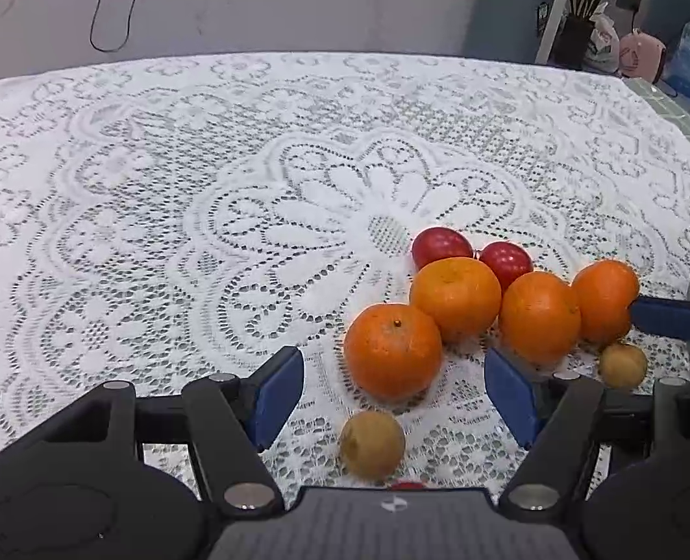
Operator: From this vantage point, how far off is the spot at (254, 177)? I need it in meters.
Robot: 0.322 meters or so.
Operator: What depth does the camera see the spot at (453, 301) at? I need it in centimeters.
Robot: About 22.1 centimeters from the camera.
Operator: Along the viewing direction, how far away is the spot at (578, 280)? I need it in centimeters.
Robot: Somewhere near 24.3 centimeters.
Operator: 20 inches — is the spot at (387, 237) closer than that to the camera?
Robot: yes
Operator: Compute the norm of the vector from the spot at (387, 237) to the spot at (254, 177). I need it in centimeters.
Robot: Straight line: 10.2 centimeters.
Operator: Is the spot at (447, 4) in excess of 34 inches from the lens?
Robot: yes
